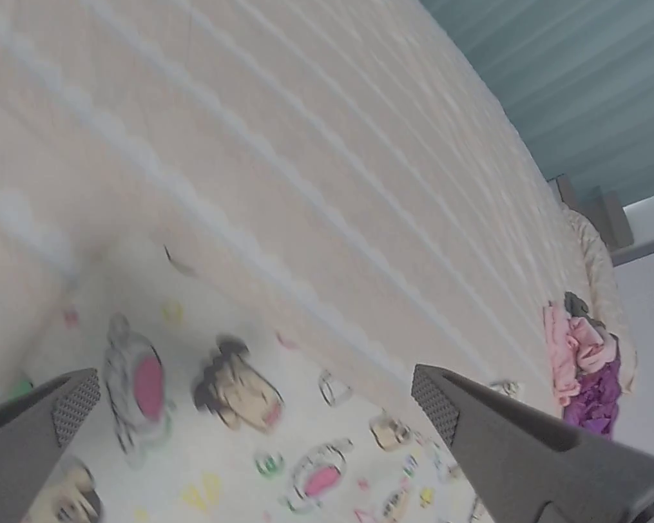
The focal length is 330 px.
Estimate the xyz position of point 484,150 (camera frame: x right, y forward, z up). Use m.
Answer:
(0.348, 0.682, 0.226)

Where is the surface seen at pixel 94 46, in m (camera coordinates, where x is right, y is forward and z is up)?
(-0.158, 0.166, 0.149)

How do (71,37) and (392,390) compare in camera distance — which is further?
(392,390)

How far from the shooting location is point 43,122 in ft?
0.450

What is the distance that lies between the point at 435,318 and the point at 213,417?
10.13 inches

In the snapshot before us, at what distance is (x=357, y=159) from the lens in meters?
0.338

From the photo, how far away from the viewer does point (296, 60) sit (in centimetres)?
31.7

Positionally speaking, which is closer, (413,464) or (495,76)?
(413,464)

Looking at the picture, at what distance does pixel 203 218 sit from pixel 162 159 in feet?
0.157

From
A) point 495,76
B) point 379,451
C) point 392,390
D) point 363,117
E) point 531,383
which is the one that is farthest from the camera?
point 495,76

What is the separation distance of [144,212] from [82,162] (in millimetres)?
47

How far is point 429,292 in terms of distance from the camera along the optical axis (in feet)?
1.195

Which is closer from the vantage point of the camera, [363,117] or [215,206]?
[215,206]

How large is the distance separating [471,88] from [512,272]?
529 millimetres

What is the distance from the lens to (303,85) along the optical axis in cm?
31.3

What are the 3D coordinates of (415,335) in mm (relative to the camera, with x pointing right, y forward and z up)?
(87, 328, -72)

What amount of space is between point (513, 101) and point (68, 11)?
64.39 inches

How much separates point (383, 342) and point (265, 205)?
154 millimetres

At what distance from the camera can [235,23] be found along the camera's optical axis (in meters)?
0.270

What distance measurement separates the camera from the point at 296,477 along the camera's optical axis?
0.199 metres

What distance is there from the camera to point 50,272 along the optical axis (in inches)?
5.18

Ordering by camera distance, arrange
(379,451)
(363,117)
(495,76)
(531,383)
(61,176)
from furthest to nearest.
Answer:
(495,76)
(531,383)
(363,117)
(379,451)
(61,176)

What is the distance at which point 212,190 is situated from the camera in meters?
0.211
